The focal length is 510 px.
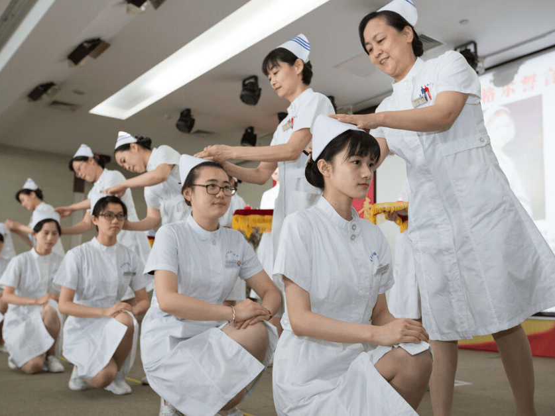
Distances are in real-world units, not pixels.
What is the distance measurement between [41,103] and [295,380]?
22.3 feet

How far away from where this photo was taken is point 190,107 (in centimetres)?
707

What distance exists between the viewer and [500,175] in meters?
1.68

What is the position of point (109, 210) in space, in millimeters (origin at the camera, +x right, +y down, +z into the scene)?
(-947, 13, 2901)

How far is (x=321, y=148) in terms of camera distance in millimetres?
1424

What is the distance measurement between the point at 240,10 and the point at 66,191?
21.8 ft

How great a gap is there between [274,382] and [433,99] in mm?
1078

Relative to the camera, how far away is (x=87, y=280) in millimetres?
2832

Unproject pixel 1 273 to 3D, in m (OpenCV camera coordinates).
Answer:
(-2.91, 0.69, 5.43)

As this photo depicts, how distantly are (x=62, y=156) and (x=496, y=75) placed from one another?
800cm

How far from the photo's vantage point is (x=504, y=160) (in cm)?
492

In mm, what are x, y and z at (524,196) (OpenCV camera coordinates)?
(2287, -108, 4713)

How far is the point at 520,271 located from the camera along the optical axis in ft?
5.28

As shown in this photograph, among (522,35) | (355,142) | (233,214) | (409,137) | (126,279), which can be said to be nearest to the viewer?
(355,142)

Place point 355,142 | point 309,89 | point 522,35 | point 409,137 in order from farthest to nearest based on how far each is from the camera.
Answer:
point 522,35 → point 309,89 → point 409,137 → point 355,142

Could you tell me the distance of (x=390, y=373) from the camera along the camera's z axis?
123 cm

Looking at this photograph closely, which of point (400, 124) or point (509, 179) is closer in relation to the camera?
point (400, 124)

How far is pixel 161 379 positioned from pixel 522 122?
4.34 metres

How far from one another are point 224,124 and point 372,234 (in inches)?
259

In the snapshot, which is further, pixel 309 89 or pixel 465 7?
pixel 465 7

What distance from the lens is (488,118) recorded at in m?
5.14

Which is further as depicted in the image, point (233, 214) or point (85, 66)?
point (85, 66)

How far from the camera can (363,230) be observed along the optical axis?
4.74 ft
